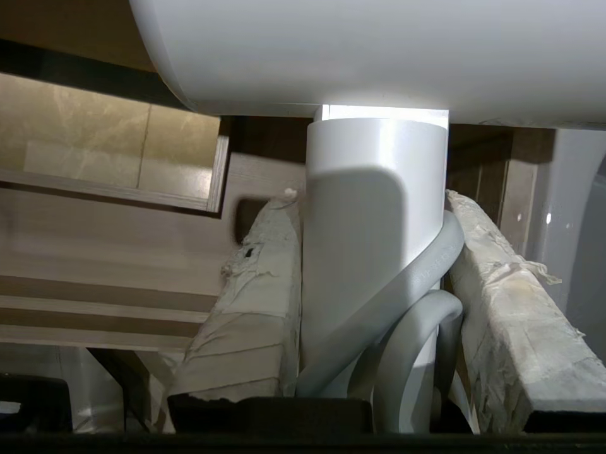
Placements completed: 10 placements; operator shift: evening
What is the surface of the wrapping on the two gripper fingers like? It is wrinkled and creased, with frayed edges and some dirty marks.
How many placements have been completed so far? 10 placements have been completed.
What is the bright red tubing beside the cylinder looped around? The tubing is grey, not red, and it loops around the lower part of the white cylinder.
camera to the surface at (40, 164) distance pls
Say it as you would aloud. fifty-nine centimetres
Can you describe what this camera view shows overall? A smooth white cylinder stands in the middle, below a large rounded white surface, with thick grey tubing looping around its lower part. On either side of it is a gripper finger wrapped in worn, pale tape. Brown and beige surfaces fill the background on the left, and a glossy pale surface is at the right edge.
